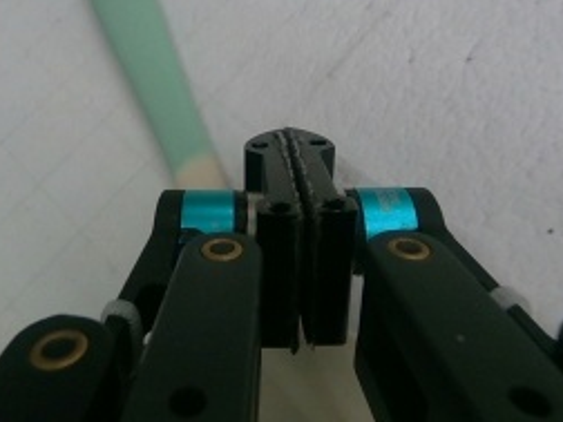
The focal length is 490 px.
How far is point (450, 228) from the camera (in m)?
0.104
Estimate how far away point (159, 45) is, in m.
0.138
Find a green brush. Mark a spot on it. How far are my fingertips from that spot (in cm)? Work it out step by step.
Where the fingertips would meet: pixel (271, 190), depth ≈ 11.2 cm
Green brush: pixel (146, 43), depth ≈ 13.9 cm
Ahead = object depth - fingertip depth = 13.9 - 11.2 = 2.7 cm
Right of the fingertips ≈ -3.4 cm
Down from the fingertips ≈ -4.0 cm
Straight-line distance = √(ahead² + right² + down²) = √(2.7² + (-3.4)² + (-4.0)²) = 5.9 cm
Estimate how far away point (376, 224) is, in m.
0.078
